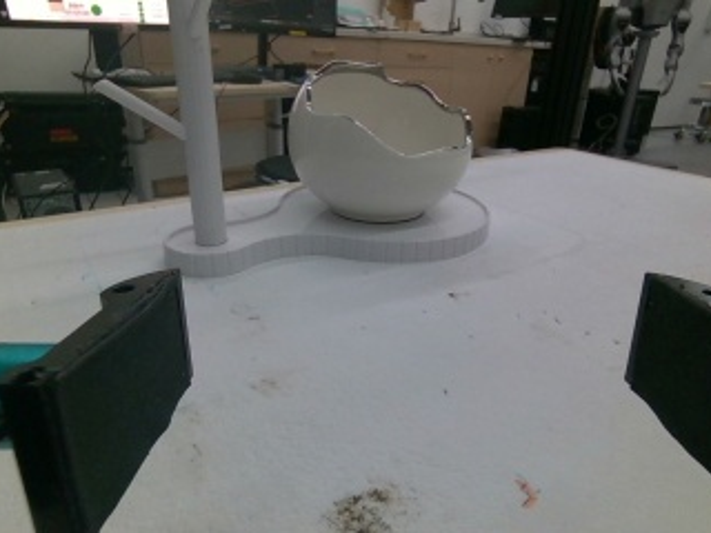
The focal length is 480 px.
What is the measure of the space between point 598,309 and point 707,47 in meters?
4.627

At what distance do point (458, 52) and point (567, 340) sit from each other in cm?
298.7

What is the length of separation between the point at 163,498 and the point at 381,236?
0.701 feet

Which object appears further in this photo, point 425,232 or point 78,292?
point 425,232

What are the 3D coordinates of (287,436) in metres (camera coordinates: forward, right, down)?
(0.179, -0.025, 0.063)

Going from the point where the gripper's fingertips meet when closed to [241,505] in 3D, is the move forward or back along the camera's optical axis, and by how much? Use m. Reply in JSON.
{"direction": "forward", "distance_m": 0.039}

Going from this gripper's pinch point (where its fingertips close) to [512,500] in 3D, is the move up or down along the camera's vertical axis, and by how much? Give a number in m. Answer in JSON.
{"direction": "down", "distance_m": 0.069}

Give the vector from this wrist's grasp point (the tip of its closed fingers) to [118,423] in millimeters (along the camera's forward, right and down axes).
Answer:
(-45, -44, 15)

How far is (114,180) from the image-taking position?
93.53 inches

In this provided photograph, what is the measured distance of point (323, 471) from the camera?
0.165m

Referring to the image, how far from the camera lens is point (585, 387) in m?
0.211

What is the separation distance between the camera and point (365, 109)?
1.266ft

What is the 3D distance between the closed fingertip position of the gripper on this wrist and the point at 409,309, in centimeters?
15.6

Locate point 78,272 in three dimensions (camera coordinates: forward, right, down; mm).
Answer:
(295, -169, 3)

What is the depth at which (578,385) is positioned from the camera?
0.212 meters

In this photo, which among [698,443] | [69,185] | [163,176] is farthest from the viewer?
[163,176]

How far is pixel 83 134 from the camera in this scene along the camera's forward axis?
226.4cm

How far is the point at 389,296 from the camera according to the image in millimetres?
281

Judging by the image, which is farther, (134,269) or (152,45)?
(152,45)

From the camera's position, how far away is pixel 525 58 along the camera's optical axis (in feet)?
10.143

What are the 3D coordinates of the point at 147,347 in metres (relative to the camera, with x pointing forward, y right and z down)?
(0.078, -0.033, 0.013)

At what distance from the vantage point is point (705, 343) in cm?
7.5

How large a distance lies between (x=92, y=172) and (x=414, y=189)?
2.441m

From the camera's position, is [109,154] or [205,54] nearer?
[205,54]

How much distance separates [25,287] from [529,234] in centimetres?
34.8

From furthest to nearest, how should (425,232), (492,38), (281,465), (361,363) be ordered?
(492,38)
(425,232)
(361,363)
(281,465)

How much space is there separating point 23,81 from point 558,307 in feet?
10.310
